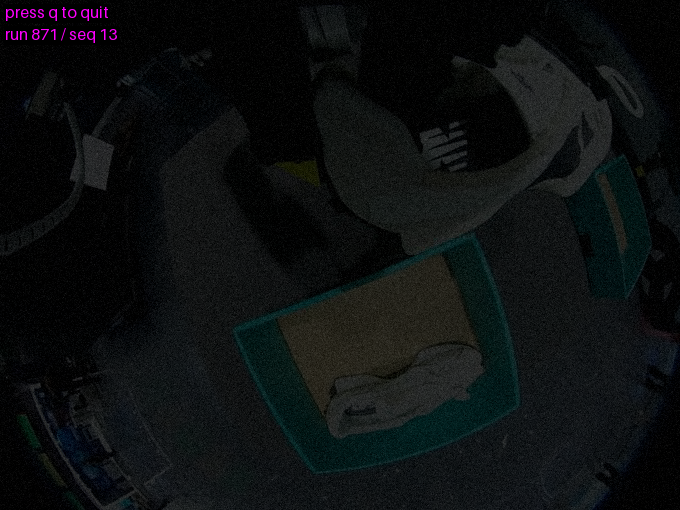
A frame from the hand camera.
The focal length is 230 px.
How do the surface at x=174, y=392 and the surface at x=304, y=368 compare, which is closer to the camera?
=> surface at x=304, y=368
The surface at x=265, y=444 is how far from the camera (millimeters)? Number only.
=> 437
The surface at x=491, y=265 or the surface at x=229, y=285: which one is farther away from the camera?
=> surface at x=229, y=285
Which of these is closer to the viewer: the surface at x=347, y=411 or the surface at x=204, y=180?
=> surface at x=347, y=411
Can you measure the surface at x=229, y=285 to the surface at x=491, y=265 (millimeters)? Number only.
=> 556
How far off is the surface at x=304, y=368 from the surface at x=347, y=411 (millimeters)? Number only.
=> 125
